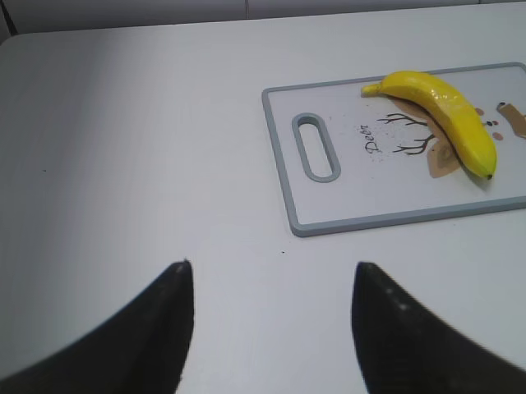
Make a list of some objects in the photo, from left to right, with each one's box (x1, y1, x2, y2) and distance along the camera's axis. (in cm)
- white cutting board: [263, 63, 526, 236]; 42.5 cm
- yellow banana: [362, 71, 497, 179]; 44.4 cm

